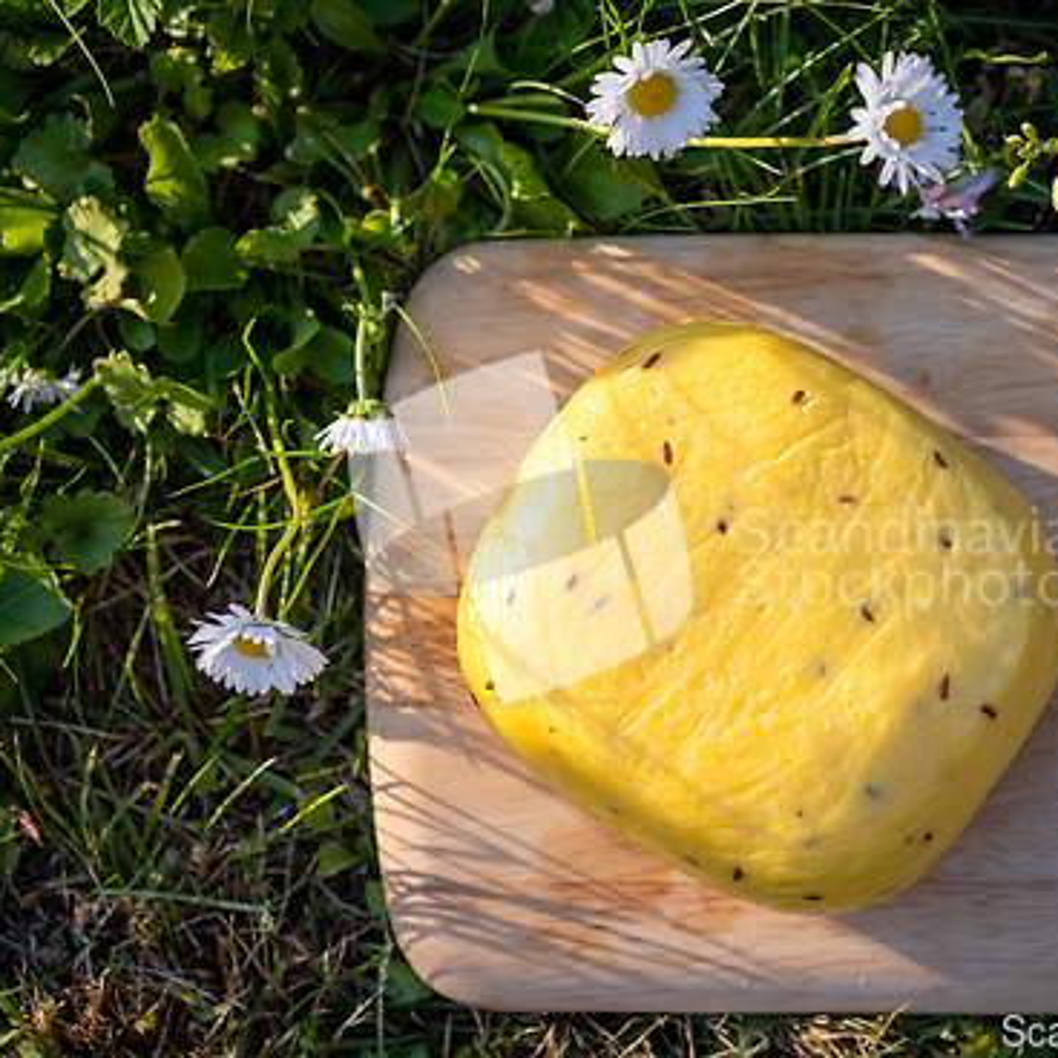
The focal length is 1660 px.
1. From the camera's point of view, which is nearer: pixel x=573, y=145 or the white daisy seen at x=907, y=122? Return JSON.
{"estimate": "white daisy seen at x=907, y=122"}
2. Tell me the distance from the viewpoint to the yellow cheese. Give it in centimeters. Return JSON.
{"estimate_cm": 32.9}
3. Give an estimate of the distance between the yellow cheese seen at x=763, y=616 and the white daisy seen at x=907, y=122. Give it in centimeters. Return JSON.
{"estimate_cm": 10.2}
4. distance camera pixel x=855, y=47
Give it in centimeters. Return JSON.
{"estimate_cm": 37.5}
